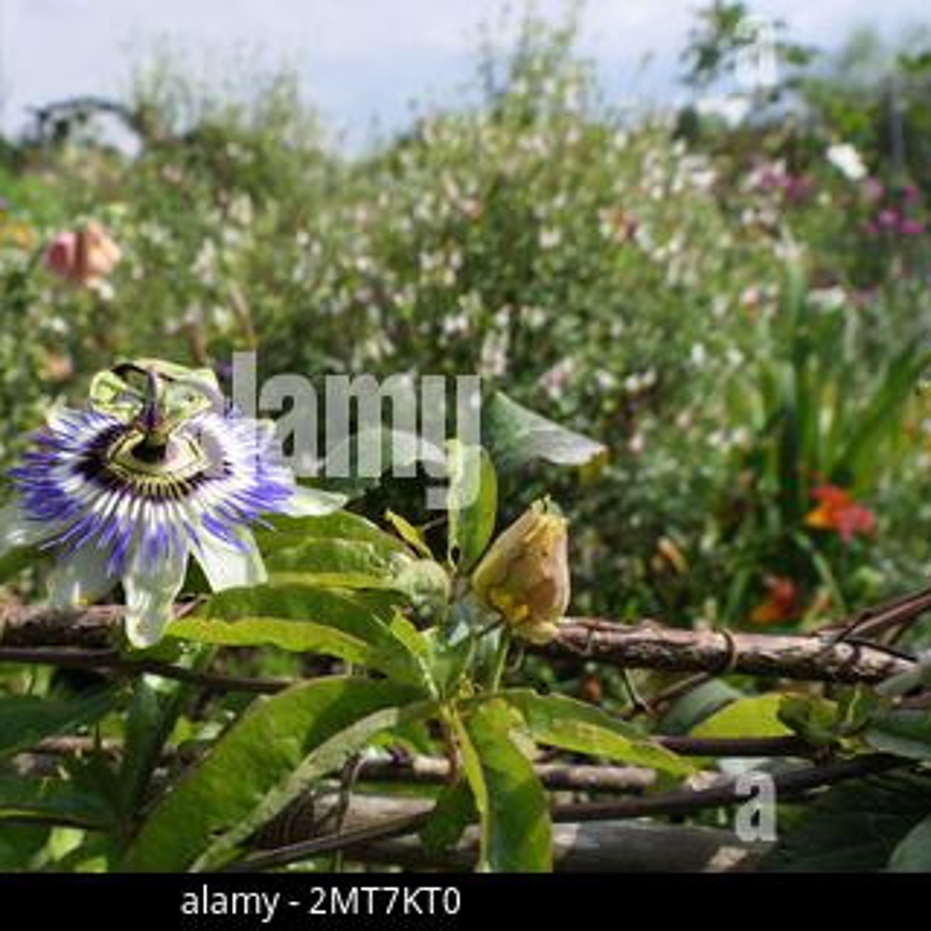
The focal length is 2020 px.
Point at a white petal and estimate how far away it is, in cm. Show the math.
Location: (152, 592)
Edge pixels: (138, 644), (170, 548)
Apparent size = sqrt((170 - 138)**2 + (644 - 548)**2) = 101 px
Physical size ~ 2.7 cm
Depth = focal length * physical size / apparent size = 2020 * 2.7 / 101 = 54.0 cm
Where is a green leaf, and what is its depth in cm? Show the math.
Location: (266, 766)
Edge pixels: (123, 865), (388, 682)
Apparent size = sqrt((388 - 123)**2 + (865 - 682)**2) = 322 px
Physical size ~ 7.6 cm
Depth = focal length * physical size / apparent size = 2020 * 7.6 / 322 = 47.7 cm
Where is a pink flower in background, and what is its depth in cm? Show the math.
Location: (82, 254)
Edge pixels: (42, 260), (120, 251)
Apparent size = sqrt((120 - 42)**2 + (260 - 251)**2) = 79 px
Physical size ~ 5.6 cm
Depth = focal length * physical size / apparent size = 2020 * 5.6 / 79 = 143.2 cm
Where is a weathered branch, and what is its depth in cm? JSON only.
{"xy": [100, 641], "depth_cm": 57.5}
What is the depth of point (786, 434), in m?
1.736
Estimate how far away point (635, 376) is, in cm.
161.7
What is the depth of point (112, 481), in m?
0.566
